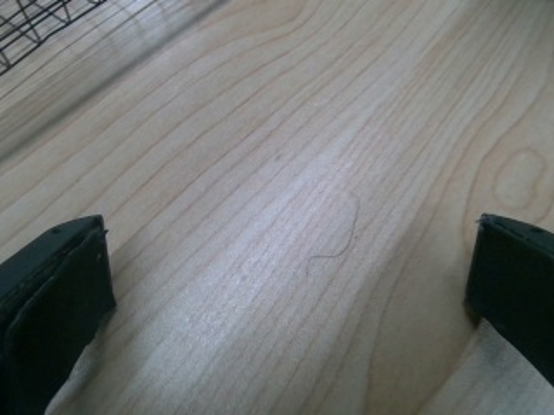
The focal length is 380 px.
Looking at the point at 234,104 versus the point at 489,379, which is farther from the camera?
the point at 234,104

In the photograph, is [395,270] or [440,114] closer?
[395,270]

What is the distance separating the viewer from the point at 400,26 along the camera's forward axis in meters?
0.152

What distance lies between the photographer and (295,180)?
117 millimetres

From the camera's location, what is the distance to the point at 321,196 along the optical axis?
4.53 inches

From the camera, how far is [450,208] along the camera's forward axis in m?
0.117

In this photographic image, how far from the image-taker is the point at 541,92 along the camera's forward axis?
0.142 meters

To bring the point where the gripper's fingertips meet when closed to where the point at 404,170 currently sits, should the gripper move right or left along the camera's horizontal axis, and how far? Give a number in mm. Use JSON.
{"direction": "right", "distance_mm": 39}

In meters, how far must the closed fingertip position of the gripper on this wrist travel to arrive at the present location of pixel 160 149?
0.047

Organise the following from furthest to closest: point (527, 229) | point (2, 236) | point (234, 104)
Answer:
1. point (234, 104)
2. point (2, 236)
3. point (527, 229)

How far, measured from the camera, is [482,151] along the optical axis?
12.8 cm

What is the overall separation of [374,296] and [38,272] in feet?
0.262

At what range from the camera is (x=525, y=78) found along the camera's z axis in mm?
145

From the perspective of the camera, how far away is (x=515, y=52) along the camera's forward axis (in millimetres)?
151

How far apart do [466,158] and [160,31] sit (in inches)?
4.65

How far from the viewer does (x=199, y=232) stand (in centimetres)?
10.7

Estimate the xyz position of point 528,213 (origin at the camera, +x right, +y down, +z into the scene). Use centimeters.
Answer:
(7.6, 0.2, 11.9)

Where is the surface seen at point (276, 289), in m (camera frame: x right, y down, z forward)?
(0.000, 0.022, 0.101)

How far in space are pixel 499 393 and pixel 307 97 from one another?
0.101 metres

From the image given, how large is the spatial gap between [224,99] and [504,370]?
11.2 centimetres

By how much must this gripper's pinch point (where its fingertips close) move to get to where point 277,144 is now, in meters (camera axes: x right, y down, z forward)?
(-0.001, -0.028, 0.008)

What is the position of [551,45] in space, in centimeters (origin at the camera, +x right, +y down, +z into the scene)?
(10.6, -6.3, 15.4)

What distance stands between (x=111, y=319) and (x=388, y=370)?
0.071 m

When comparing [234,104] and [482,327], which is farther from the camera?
[234,104]

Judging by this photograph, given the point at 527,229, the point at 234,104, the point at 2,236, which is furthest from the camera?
the point at 234,104

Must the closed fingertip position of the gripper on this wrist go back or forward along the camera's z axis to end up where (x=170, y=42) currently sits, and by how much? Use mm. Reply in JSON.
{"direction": "forward", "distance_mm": 24}

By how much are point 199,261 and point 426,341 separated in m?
0.063
